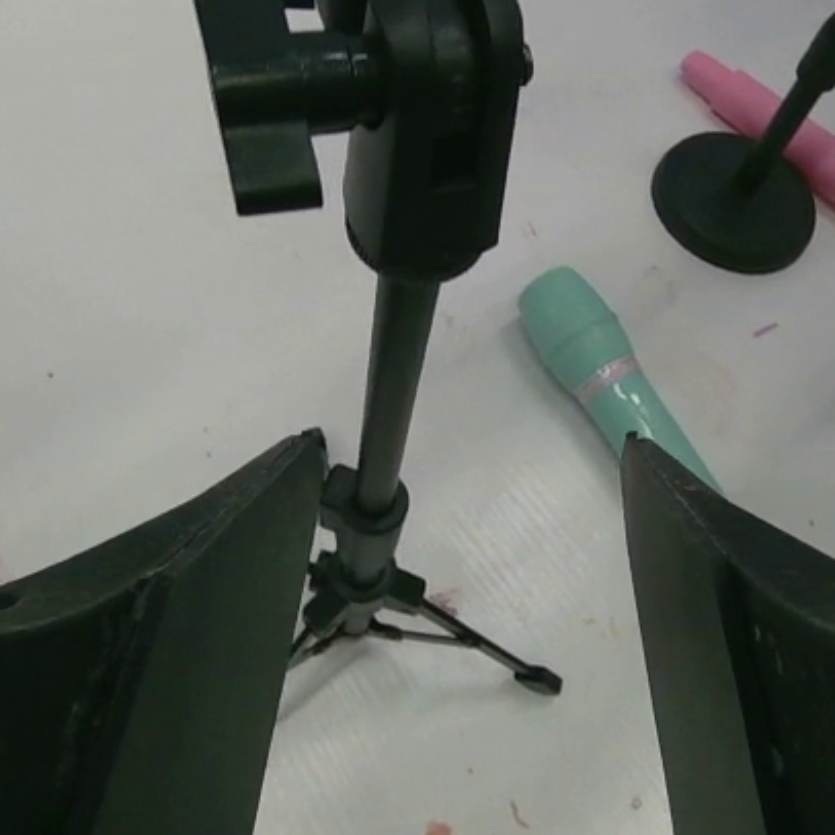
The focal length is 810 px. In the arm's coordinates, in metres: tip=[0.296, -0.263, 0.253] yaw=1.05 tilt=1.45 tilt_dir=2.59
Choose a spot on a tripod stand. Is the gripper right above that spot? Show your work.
Tripod stand: at (390, 368)
Going straight down, the gripper lands at: (384, 694)
Error right in the picture ≈ -0.016 m
Error up in the picture ≈ 0.015 m
Picture right, in the arm's axes = (cos(yaw), sin(yaw)) = (cos(1.05), sin(1.05)) = (0.498, 0.867)
Picture up, in the arm's axes = (-sin(yaw), cos(yaw)) = (-0.867, 0.498)
Move = error right × picture right + error up × picture up = -0.016 × (0.498, 0.867) + 0.015 × (-0.867, 0.498) = (-0.021, -0.006) m
Goal = tip + move = (0.296, -0.263) + (-0.021, -0.006) = (0.275, -0.269) m
Length of the move = √((-0.021)² + (-0.006)²) = 0.022 m
Lined up (within 0.02 m)? 0.022 ≥ 0.02, so no
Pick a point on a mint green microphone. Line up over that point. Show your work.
Mint green microphone: at (612, 396)
Going straight down, the gripper lands at: (384, 694)
Error right in the picture ≈ 0.100 m
Error up in the picture ≈ 0.136 m
Picture right, in the arm's axes = (cos(yaw), sin(yaw)) = (cos(1.05), sin(1.05)) = (0.498, 0.867)
Picture up, in the arm's axes = (-sin(yaw), cos(yaw)) = (-0.867, 0.498)
Move = error right × picture right + error up × picture up = 0.100 × (0.498, 0.867) + 0.136 × (-0.867, 0.498) = (-0.068, 0.154) m
Goal = tip + move = (0.296, -0.263) + (-0.068, 0.154) = (0.228, -0.109) m
Length of the move = √((-0.068)² + 0.154²) = 0.168 m
Lined up to begin with (within 0.02 m)? 0.168 ≥ 0.02, so no
